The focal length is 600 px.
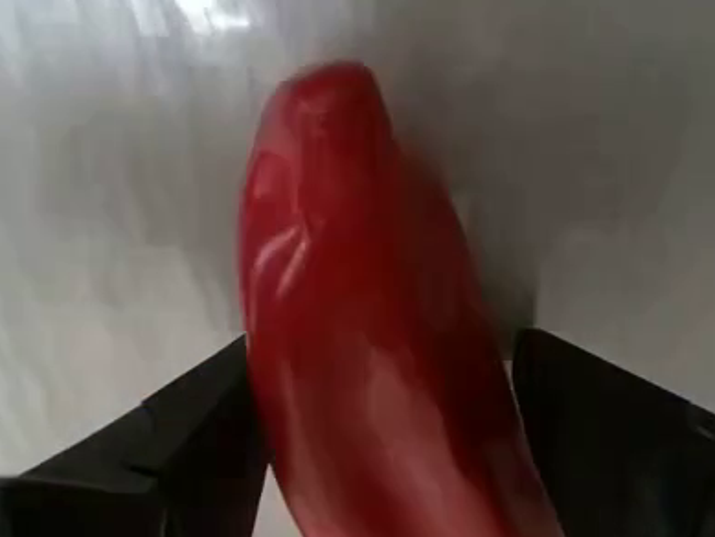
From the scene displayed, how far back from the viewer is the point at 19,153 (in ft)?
0.323

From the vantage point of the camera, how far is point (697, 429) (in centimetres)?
6.9

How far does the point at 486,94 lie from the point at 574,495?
0.062m

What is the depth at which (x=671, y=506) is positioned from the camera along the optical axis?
65 millimetres

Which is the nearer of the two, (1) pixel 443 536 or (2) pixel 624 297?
(1) pixel 443 536

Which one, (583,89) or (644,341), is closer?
(583,89)

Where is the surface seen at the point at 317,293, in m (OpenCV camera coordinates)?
(-0.006, 0.003, 0.082)

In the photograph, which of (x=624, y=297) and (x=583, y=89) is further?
(x=624, y=297)

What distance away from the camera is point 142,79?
9.3 cm

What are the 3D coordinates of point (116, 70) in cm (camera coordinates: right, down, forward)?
(-3.8, -3.1, 9.2)

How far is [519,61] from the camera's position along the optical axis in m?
0.095

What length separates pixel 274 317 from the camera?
8.3cm

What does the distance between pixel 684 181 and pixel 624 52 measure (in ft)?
0.088

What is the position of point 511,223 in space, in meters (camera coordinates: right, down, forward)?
(0.028, -0.008, 0.109)

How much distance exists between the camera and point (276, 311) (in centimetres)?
8.3

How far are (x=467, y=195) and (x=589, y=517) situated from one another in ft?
0.175

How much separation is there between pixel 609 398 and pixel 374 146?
0.045 m

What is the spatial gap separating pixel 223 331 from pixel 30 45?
6.0 centimetres

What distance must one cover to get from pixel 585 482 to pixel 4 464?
12.4 centimetres

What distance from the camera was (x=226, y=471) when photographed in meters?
0.077

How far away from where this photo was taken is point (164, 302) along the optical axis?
0.373 ft
